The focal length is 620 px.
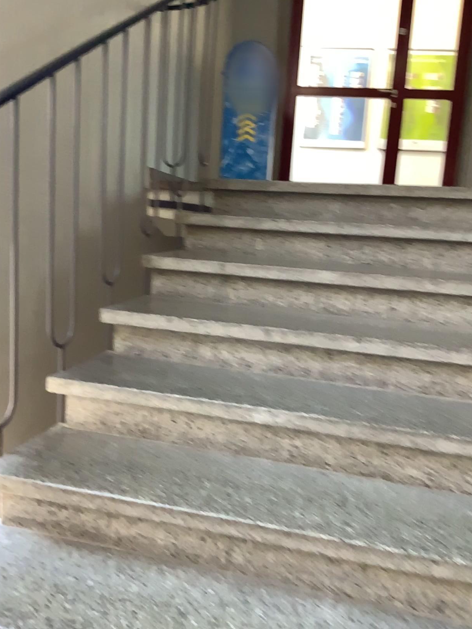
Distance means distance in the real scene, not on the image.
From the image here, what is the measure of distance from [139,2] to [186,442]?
8.52 feet

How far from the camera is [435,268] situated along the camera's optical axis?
2296mm

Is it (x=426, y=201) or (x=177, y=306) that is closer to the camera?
(x=177, y=306)

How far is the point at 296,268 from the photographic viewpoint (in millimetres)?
2279

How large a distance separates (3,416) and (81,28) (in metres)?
1.59

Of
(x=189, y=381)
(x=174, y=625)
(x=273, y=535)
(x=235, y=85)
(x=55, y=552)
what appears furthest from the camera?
(x=235, y=85)

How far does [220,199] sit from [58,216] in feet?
2.32

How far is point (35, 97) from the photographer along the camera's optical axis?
2.30 meters

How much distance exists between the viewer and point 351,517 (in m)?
1.42

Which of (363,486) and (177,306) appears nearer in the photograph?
(363,486)

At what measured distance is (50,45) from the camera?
226cm

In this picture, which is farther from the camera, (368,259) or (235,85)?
(235,85)

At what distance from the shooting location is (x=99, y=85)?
276 centimetres

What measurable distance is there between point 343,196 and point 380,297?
688 mm

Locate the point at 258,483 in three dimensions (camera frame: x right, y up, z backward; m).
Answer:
(0.06, -0.42, -1.56)

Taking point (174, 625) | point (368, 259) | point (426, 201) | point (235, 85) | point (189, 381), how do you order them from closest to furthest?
1. point (174, 625)
2. point (189, 381)
3. point (368, 259)
4. point (426, 201)
5. point (235, 85)

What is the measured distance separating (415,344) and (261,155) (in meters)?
3.17

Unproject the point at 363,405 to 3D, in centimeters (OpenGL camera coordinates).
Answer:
(35, -25, -170)

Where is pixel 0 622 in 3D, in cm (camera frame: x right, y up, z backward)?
(-47, -62, -123)

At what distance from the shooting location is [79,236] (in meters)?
2.52

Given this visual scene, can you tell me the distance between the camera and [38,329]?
2215 mm

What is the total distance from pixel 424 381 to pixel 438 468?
31cm

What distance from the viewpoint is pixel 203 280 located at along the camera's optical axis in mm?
2346
